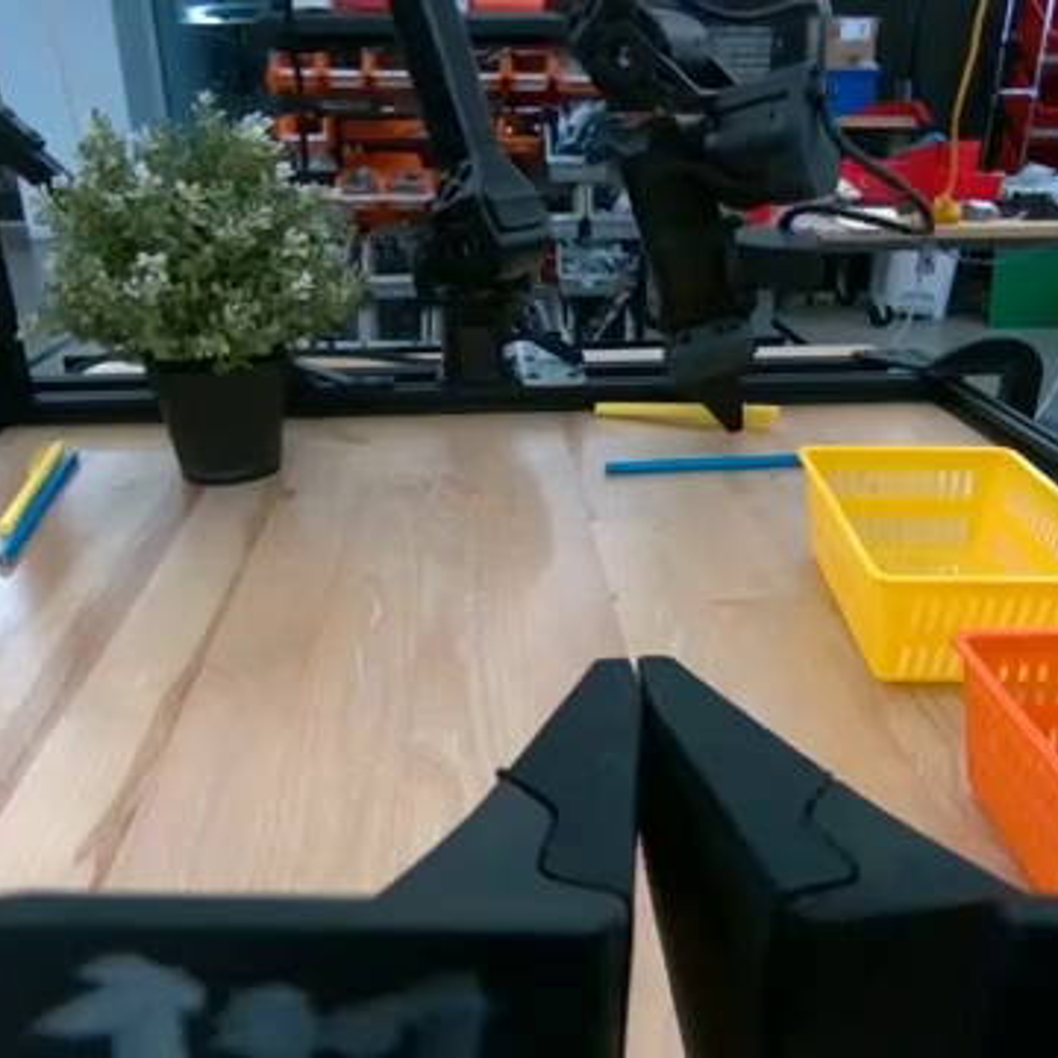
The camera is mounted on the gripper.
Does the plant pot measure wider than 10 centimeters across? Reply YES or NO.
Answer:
NO
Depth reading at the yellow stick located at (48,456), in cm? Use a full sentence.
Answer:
The yellow stick located at (48,456) has a depth from the camera of 63.5 centimeters.
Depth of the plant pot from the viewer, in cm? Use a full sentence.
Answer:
The camera depth at the plant pot is 57.4 centimeters.
